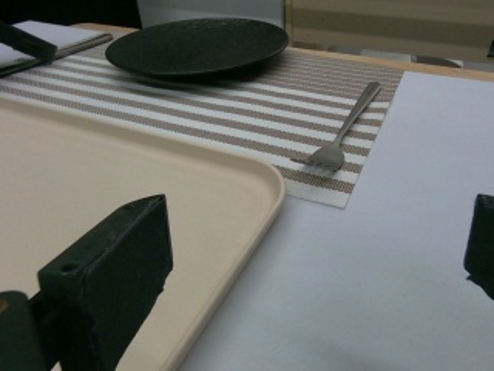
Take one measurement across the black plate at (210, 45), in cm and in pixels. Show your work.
Actual size ≈ 20.3 cm
Edge pixels: (105, 54), (287, 40)
Size in pixels = √((287 − 105)² + (54 − 40)²) = 183 px
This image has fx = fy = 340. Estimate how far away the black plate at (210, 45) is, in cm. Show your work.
Depth = focal length × actual size ÷ size in pixels = 340 × 20.3 ÷ 183 = 37.7 cm
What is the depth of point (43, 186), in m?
0.217
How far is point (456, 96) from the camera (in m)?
0.323
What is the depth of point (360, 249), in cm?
18.0
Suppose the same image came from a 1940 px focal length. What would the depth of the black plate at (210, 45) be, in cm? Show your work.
Depth = focal length × actual size ÷ size in pixels = 1940 × 20.3 ÷ 183 = 215.2 cm
